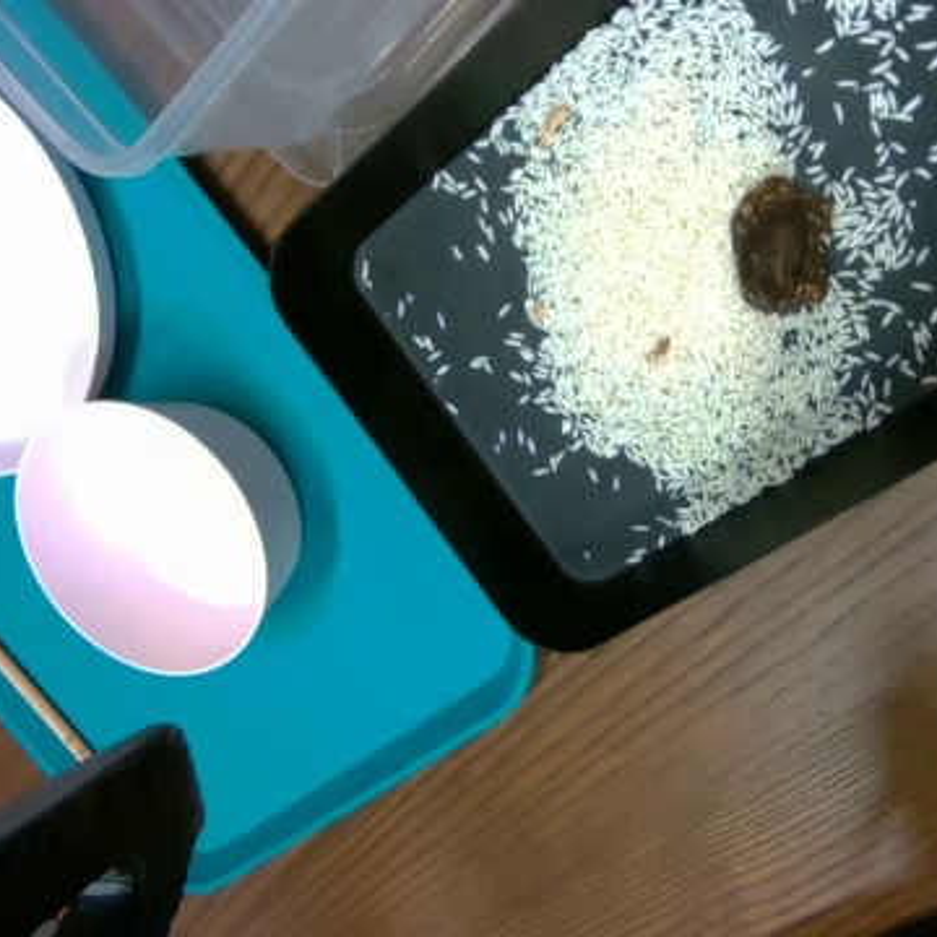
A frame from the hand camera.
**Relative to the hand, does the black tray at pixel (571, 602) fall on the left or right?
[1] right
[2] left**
2

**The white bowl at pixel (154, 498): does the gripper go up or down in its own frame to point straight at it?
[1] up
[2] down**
2

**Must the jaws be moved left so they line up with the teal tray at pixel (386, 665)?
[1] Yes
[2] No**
1

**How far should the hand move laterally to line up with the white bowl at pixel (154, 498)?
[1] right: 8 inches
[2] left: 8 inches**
2

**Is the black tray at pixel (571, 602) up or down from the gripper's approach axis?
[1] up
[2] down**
2

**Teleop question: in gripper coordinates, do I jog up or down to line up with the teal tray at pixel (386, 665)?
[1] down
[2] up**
1

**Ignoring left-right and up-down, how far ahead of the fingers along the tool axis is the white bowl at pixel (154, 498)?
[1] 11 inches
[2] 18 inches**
1

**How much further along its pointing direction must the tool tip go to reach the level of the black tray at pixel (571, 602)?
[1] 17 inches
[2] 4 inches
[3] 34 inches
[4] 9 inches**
4

